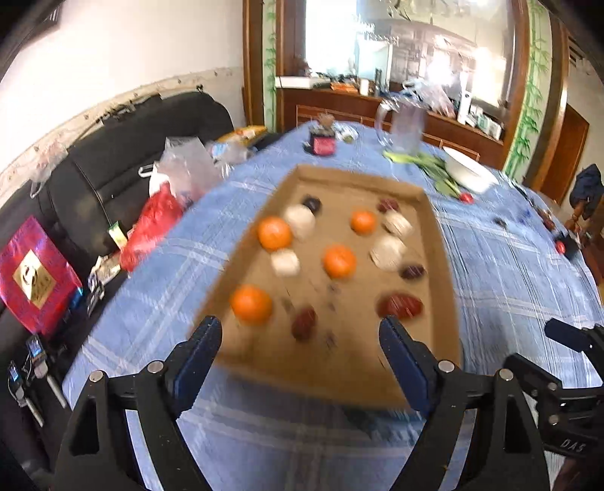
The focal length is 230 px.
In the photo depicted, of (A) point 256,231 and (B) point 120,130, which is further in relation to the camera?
(B) point 120,130

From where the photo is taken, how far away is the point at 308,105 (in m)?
1.053

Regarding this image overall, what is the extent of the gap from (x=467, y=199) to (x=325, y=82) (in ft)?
3.262

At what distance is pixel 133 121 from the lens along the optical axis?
0.692 m

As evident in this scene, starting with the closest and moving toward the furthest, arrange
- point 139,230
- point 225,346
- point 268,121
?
1. point 225,346
2. point 139,230
3. point 268,121

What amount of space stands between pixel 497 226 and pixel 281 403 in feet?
1.467

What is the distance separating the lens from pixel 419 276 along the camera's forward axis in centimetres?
22.3

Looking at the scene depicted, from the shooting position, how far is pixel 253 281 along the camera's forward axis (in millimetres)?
228

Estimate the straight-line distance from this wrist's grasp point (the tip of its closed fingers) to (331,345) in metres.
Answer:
0.071

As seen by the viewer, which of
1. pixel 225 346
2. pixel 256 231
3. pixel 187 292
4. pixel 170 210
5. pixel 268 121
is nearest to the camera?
pixel 225 346

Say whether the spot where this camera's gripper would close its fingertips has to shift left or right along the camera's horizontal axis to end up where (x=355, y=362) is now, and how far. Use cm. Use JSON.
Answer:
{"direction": "right", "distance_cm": 4.4}

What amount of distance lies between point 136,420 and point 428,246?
359mm

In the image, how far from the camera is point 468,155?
79.8cm

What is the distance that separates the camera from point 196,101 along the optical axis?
3.046 ft

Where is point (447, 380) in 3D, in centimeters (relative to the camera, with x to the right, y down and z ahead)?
(4.9, 4.2, 5.8)

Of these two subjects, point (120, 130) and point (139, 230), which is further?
point (120, 130)

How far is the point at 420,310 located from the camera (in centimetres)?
18.7

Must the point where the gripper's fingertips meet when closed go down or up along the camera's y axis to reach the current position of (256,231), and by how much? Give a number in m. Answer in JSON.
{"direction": "up", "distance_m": 0.059}

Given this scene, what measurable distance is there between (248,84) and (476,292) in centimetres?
153.4

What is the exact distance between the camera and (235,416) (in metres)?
0.136

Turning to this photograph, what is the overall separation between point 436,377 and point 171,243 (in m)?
0.287

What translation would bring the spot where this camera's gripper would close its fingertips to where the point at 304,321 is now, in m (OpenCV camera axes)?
(0.003, 0.020, 0.054)

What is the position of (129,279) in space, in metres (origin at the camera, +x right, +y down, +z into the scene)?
(-0.197, 0.029, 0.212)

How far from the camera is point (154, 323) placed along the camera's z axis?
0.178 meters

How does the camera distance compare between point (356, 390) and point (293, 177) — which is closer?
point (356, 390)

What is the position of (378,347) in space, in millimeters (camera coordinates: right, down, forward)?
(66, 80, 180)

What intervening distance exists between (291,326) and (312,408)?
0.242 ft
